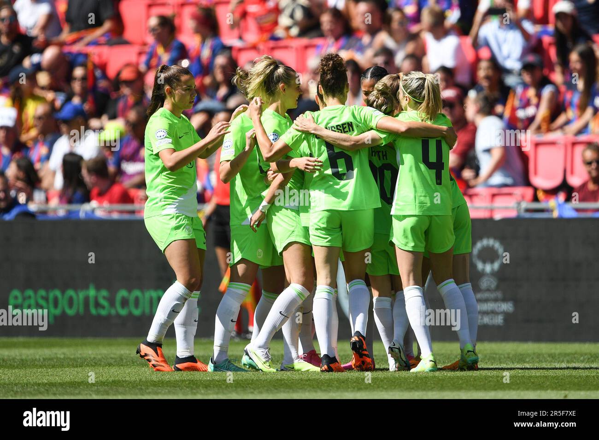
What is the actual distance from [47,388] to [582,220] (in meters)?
6.90

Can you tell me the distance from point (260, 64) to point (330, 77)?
592 mm

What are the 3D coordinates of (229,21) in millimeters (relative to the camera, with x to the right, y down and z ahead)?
(-1202, -3402, 16000)

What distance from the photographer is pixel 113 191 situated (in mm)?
12906

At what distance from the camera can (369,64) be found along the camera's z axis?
13508 mm

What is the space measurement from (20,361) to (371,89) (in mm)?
3932

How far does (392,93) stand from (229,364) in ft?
7.81

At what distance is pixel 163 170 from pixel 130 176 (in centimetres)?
756

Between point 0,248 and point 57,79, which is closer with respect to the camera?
point 0,248

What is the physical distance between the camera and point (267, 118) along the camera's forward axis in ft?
22.6

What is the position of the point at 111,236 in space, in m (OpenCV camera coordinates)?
(-2.35, 0.20, 11.70)

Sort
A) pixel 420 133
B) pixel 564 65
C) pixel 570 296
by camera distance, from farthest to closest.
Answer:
pixel 564 65 → pixel 570 296 → pixel 420 133

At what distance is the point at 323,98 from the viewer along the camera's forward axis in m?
6.88

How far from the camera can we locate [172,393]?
5.43 metres

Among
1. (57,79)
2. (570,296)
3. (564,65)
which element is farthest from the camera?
(57,79)

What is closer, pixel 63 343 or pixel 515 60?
pixel 63 343

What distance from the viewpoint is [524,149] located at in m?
12.6

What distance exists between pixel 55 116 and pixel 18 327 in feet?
15.8

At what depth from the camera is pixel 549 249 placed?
1087cm

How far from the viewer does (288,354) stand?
7.17 metres

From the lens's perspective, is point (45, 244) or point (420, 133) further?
point (45, 244)

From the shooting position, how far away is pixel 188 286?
22.6ft
